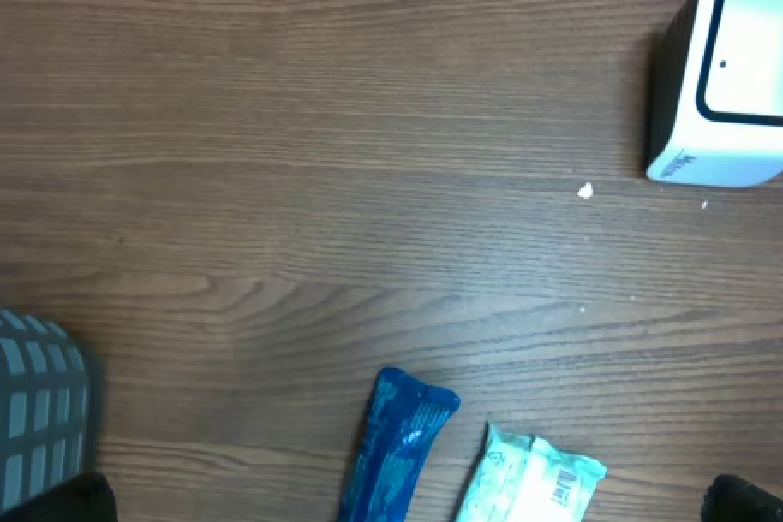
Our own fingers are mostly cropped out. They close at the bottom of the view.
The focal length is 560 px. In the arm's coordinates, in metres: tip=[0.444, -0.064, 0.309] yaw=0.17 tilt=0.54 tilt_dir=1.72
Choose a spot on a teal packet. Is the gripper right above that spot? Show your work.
Teal packet: pixel (531, 486)
Going straight down, the gripper lands at: (392, 394)
Offset right in the image ≈ 0.094 m
Offset up in the image ≈ -0.060 m
Image right, in the arm's axes = (cos(yaw), sin(yaw)) = (cos(0.17), sin(0.17)) = (0.986, 0.169)
Image up, in the arm's axes = (-sin(yaw), cos(yaw)) = (-0.169, 0.986)
Move = offset right · image right + offset up · image up = 0.094 · (0.986, 0.169) + (-0.060) · (-0.169, 0.986) = (0.103, -0.043) m
New position = tip + move = (0.444, -0.064) + (0.103, -0.043) = (0.547, -0.107) m
Distance to move = √(0.103² + (-0.043)²) = 0.112 m
Lined up (within 0.02 m)? 0.112 ≥ 0.02, so no
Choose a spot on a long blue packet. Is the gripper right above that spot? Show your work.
Long blue packet: pixel (410, 411)
Going straight down, the gripper lands at: (392, 394)
Offset right in the image ≈ 0.012 m
Offset up in the image ≈ -0.010 m
Image right, in the arm's axes = (cos(yaw), sin(yaw)) = (cos(0.17), sin(0.17)) = (0.986, 0.169)
Image up, in the arm's axes = (-sin(yaw), cos(yaw)) = (-0.169, 0.986)
Move = offset right · image right + offset up · image up = 0.012 · (0.986, 0.169) + (-0.010) · (-0.169, 0.986) = (0.014, -0.008) m
New position = tip + move = (0.444, -0.064) + (0.014, -0.008) = (0.458, -0.072) m
Distance to move = √(0.014² + (-0.008)²) = 0.016 m
Lined up (within 0.02 m)? 0.016 < 0.02, so yes
